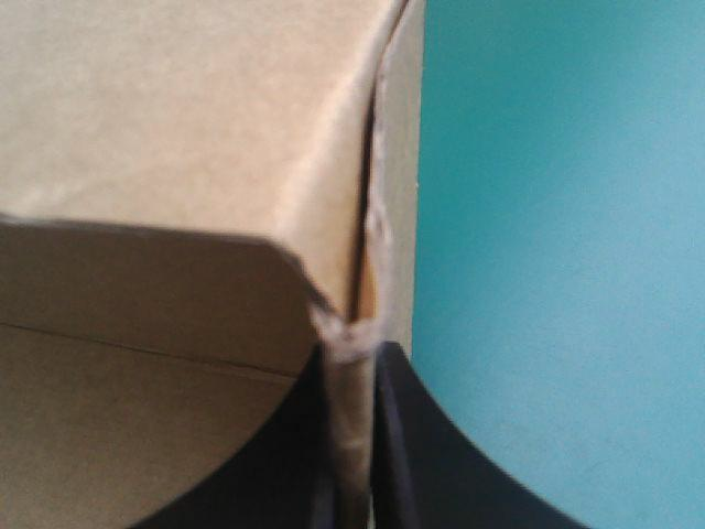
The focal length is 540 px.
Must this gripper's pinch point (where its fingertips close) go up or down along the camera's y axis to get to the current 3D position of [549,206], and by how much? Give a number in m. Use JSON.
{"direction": "up", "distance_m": 0.049}

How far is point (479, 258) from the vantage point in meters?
0.270

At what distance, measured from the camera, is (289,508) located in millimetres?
62

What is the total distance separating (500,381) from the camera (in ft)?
0.779

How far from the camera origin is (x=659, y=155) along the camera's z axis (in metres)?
0.280

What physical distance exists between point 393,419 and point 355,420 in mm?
10

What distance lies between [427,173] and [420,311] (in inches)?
3.26

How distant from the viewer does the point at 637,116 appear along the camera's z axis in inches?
11.63

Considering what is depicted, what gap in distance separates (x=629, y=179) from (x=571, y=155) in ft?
0.101

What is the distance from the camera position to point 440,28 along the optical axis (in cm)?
36.1

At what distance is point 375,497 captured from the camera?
0.331 feet

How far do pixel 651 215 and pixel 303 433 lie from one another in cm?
24.0

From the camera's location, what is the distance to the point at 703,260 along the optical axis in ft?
0.811

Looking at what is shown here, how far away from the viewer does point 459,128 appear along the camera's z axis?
1.032ft

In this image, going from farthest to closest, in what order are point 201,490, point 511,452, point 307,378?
point 511,452 → point 307,378 → point 201,490

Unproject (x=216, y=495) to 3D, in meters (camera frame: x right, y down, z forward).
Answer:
(-0.016, 0.030, 0.065)

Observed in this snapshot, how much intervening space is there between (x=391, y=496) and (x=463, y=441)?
0.046 feet

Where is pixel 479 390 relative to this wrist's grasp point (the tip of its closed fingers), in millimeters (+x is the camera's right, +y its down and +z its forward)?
(54, 34, 115)

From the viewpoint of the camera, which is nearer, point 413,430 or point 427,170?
point 413,430

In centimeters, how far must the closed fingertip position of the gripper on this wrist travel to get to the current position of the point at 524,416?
13.5

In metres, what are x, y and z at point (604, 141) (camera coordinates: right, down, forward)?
(0.134, -0.052, 0.291)

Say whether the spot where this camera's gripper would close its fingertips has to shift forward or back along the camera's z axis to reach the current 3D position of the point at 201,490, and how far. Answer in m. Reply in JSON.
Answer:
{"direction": "back", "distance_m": 0.056}

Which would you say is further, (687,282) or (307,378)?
(687,282)

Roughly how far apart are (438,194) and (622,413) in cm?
13.4

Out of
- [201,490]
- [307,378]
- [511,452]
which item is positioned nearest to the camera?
[201,490]

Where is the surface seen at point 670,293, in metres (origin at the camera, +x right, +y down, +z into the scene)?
(0.141, 0.024, 0.243)

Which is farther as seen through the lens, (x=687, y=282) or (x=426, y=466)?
(x=687, y=282)
